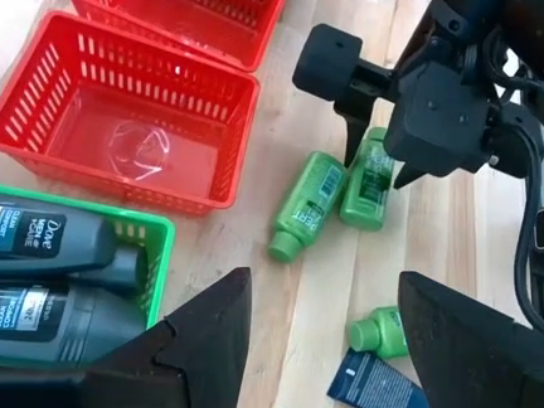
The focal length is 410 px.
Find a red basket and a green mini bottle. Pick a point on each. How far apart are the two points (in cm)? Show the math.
Red basket: pixel (119, 116), depth ~ 32.3 cm
Green mini bottle: pixel (377, 335), depth ~ 30.2 cm
Gap in the image plane ~ 26.1 cm
Depth gap = 32.3 - 30.2 = 2.1 cm
Straight-line distance = sqrt(gap in the image plane**2 + depth gap**2) = sqrt(26.1**2 + 2.1**2) = 26.2 cm
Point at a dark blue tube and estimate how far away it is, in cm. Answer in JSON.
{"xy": [370, 387], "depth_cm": 29.7}
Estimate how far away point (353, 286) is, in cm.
33.5
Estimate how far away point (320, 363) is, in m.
0.30
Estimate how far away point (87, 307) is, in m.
0.21
